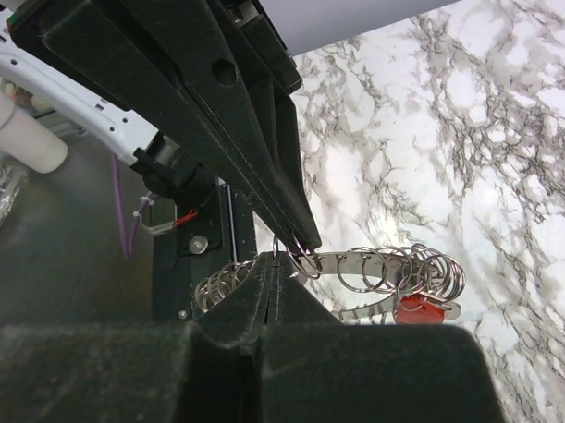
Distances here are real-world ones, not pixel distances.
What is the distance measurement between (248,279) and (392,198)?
415 mm

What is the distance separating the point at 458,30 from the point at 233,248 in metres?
0.514

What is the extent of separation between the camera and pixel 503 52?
550 millimetres

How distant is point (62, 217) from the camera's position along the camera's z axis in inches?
25.54

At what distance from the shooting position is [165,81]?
12.1 centimetres

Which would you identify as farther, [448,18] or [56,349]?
[448,18]

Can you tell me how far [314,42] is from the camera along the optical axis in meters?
0.691

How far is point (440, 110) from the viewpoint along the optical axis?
53.4 centimetres

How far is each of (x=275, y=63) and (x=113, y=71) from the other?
0.075 meters

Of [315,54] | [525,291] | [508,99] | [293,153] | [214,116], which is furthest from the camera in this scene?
[315,54]

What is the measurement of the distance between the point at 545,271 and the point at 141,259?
0.536 meters

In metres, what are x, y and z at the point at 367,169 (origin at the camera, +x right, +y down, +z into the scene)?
(0.123, -0.061, 0.523)

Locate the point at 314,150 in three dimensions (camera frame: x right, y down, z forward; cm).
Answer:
(5.1, -9.6, 56.5)

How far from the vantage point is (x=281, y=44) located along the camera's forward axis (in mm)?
162

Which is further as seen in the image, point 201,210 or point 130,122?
point 201,210

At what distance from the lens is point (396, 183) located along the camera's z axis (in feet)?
1.642

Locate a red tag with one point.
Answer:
(419, 308)

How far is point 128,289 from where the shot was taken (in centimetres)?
54.1
